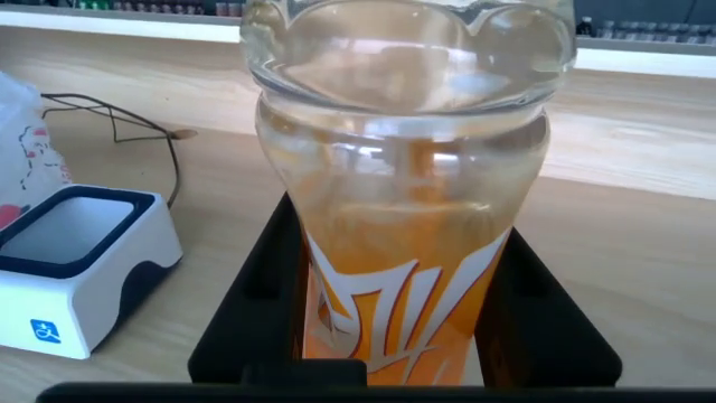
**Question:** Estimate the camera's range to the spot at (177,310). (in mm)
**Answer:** I'd say 300 millimeters.

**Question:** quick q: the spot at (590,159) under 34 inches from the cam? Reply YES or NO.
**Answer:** YES

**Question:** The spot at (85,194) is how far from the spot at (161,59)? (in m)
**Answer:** Straight line: 0.386 meters.

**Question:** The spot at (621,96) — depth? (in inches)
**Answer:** About 16.4 inches from the camera.

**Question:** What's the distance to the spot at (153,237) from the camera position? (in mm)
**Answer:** Its depth is about 293 millimeters.

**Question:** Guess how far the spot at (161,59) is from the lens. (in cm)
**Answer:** About 59.8 centimeters from the camera.

